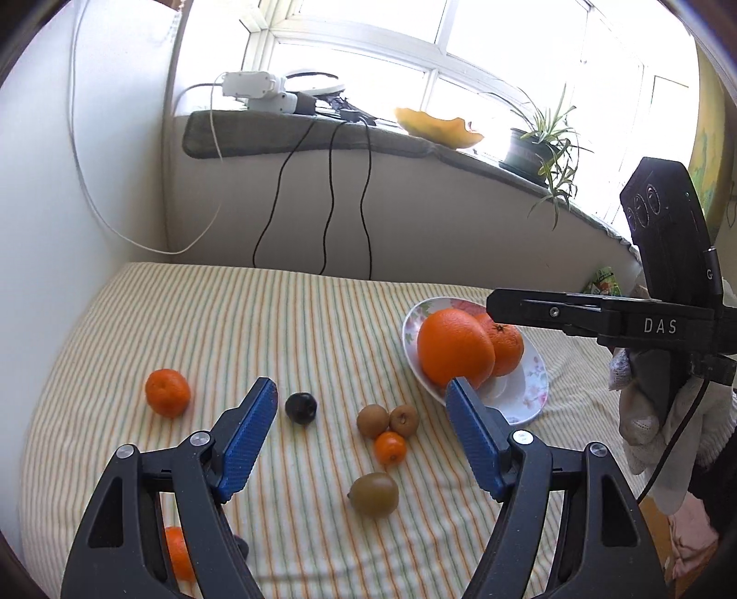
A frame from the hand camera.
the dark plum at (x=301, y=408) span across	0.025 m
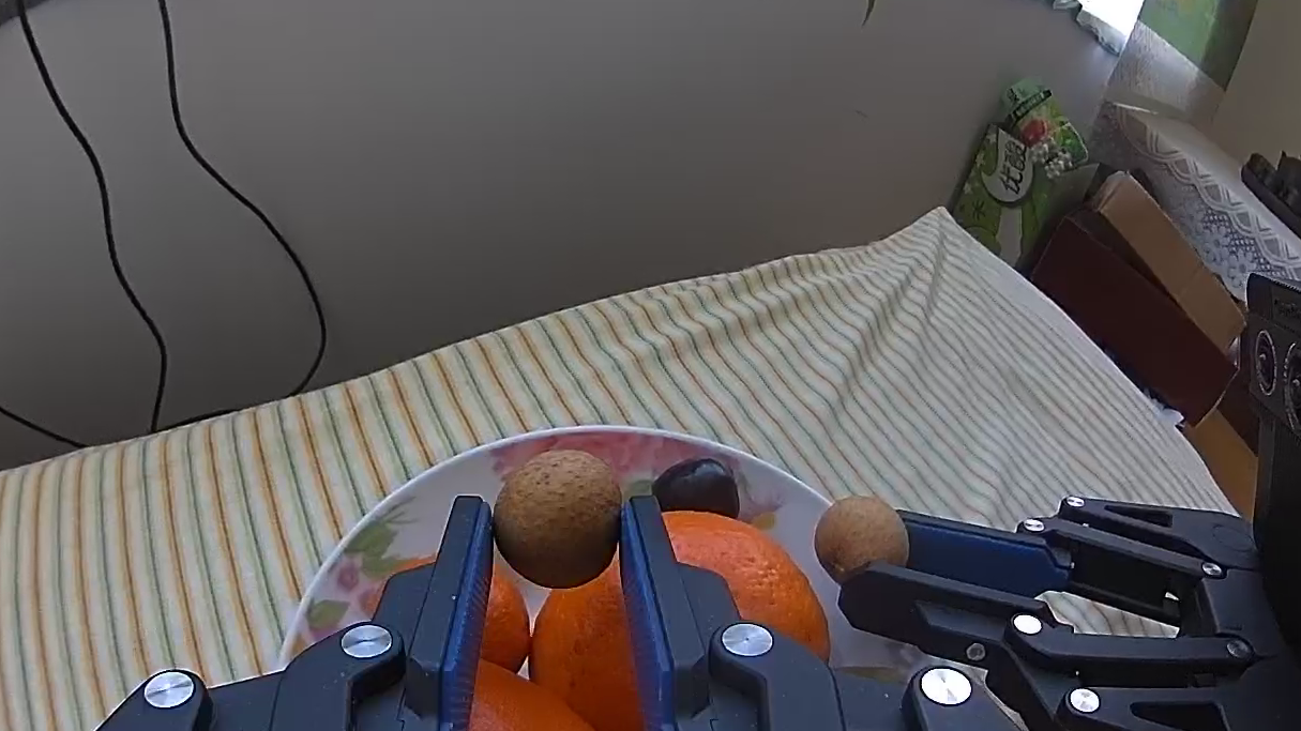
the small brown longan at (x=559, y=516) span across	0.023 m
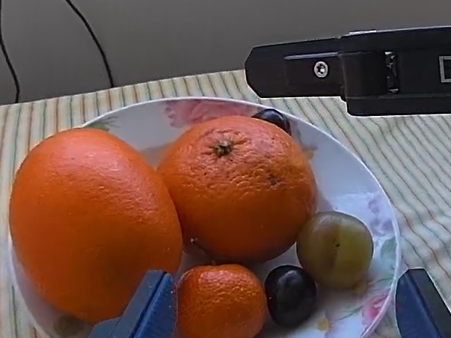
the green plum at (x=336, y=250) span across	0.032 m
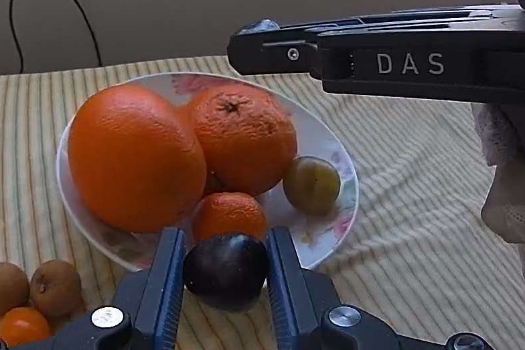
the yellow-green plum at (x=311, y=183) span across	0.032 m
